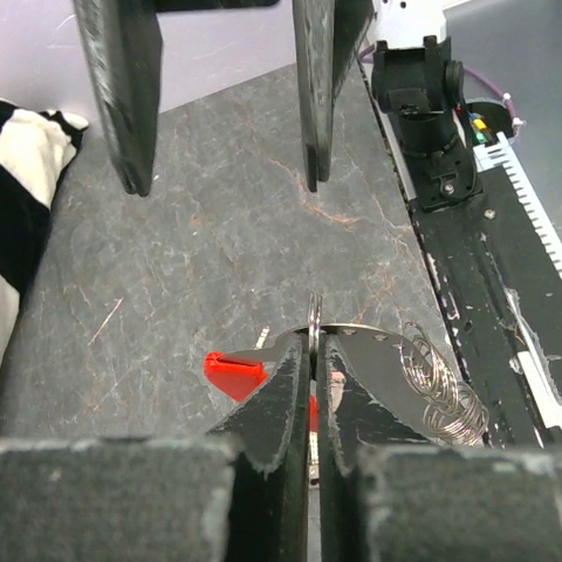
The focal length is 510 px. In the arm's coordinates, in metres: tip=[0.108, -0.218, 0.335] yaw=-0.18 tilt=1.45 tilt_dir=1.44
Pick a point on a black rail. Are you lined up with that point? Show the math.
Black rail: at (472, 269)
Going straight down, the gripper lands at: (443, 504)
Offset right in the image ≈ 0.057 m
Offset up in the image ≈ 0.219 m
Image right, in the arm's axes = (cos(yaw), sin(yaw)) = (cos(-0.18), sin(-0.18)) = (0.984, -0.179)
Image up, in the arm's axes = (-sin(yaw), cos(yaw)) = (0.179, 0.984)
Move = offset right × image right + offset up × image up = 0.057 × (0.984, -0.179) + 0.219 × (0.179, 0.984) = (0.095, 0.205) m
Target = tip + move = (0.108, -0.218) + (0.095, 0.205) = (0.203, -0.013) m
Length of the move = √(0.095² + 0.205²) = 0.226 m
Lined up (within 0.02 m)? 0.226 ≥ 0.02, so no
